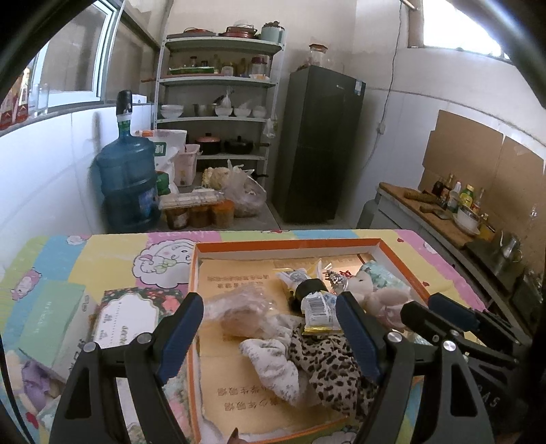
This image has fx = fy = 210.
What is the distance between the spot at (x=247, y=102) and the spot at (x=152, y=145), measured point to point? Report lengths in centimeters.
Around 117.4 centimeters.
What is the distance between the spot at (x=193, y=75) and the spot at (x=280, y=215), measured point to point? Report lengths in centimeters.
Around 154.9 centimeters.
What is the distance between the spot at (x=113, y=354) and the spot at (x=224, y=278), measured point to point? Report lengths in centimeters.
Around 19.3 centimeters.
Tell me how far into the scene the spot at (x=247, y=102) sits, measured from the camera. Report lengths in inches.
Around 59.3 inches.
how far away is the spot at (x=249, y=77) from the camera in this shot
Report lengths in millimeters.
Around 1346 millimeters.
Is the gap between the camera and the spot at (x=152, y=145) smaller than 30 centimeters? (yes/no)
No.
